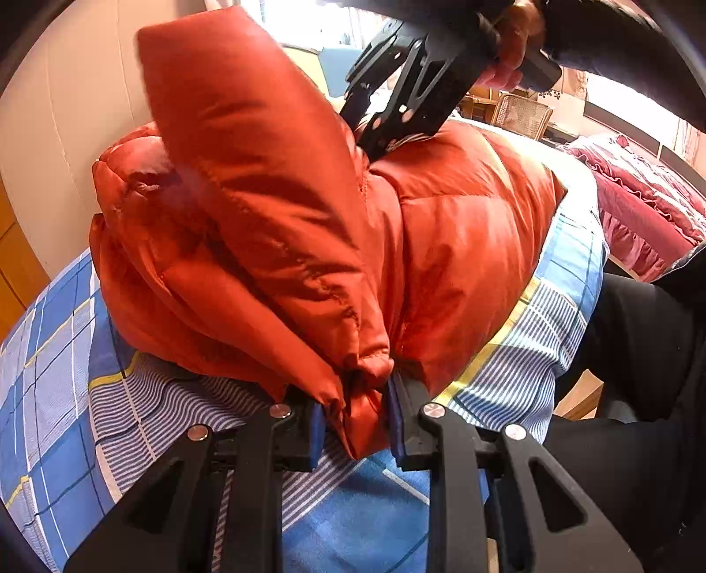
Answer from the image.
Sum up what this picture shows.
Two black grippers, one of them yours, are handling a puffy red-orange quilted item on a bed.

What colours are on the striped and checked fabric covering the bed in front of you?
Mostly blue, with white and yellow

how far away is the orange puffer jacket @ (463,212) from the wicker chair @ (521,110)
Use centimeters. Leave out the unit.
187.3

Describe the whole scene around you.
You are in a bright bedroom, with your gripper's jaws at a puffy, quilted item lying on a bed with patterned bedding. Another black gripper, held by a person's hand, reaches in from the top, and someone's dark-clothed leg is at the right. In the background are a woven-backed chair and another bed with pink, ruffled bedding.

